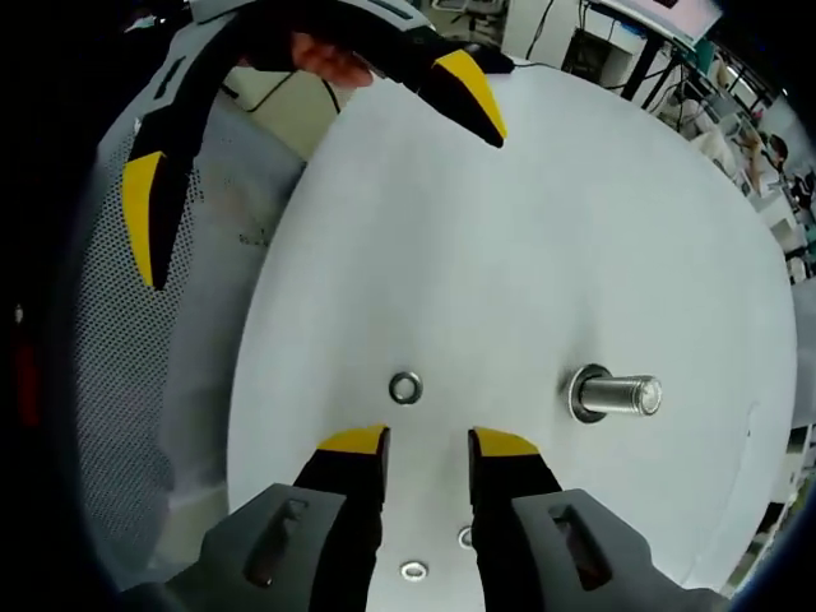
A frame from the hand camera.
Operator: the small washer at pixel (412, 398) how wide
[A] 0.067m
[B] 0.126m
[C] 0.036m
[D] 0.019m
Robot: [D] 0.019m
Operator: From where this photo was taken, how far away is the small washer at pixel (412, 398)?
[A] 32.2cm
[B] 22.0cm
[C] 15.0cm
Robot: [C] 15.0cm
